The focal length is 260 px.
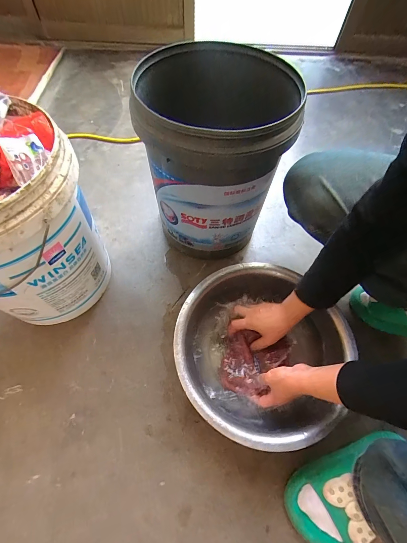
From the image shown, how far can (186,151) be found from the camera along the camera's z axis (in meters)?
0.411

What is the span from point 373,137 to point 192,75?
0.883 m

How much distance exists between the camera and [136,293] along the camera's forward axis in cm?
65.5

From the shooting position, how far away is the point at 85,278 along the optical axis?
54.8 cm

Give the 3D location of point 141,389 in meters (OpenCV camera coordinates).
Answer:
(-0.130, 0.249, 0.548)

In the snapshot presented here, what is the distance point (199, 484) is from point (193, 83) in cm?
81.1

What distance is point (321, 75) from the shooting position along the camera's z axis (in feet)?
4.353

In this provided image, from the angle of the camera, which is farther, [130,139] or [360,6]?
[360,6]

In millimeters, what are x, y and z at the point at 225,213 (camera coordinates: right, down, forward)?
(46, -123, 546)

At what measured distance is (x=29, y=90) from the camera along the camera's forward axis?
1231mm

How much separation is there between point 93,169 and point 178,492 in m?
0.908

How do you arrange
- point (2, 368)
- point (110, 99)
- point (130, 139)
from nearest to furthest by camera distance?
point (2, 368), point (130, 139), point (110, 99)

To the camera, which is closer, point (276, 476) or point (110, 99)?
point (276, 476)

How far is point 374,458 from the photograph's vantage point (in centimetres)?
38.6

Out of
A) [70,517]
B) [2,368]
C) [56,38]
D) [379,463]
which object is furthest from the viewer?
[56,38]

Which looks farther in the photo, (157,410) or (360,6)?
(360,6)

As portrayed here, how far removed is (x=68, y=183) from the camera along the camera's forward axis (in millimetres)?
396

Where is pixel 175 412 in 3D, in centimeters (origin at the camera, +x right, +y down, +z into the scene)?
(-5.7, 28.8, 53.2)

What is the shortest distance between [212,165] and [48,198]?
0.251 metres

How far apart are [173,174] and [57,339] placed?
0.447m

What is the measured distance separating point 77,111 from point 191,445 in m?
1.230

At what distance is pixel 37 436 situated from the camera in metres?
0.499

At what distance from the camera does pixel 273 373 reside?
47.0 centimetres
